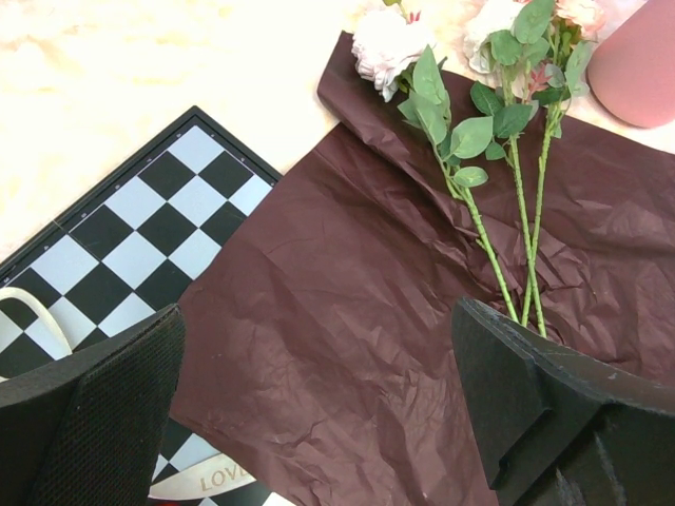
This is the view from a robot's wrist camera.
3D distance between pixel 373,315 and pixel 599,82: 40.7 centimetres
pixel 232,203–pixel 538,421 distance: 33.5 centimetres
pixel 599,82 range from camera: 53.9 centimetres
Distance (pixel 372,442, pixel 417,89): 30.5 centimetres
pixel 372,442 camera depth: 34.3 centimetres
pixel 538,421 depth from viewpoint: 9.3 centimetres
